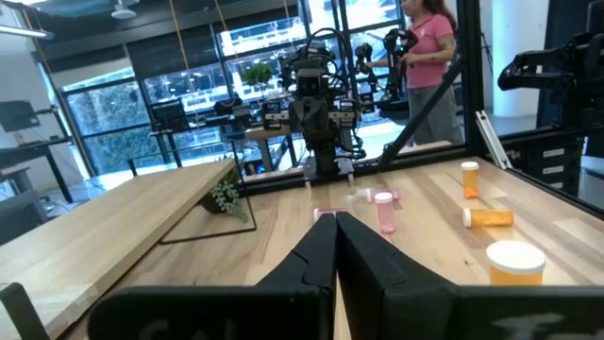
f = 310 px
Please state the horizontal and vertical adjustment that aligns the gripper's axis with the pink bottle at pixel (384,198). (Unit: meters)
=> It's 0.109 m right and 0.140 m down in the gripper's frame.
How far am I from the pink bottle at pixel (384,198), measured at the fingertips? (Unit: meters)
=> Distance is 0.373 m.
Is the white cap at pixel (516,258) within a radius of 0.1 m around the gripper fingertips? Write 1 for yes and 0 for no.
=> 0
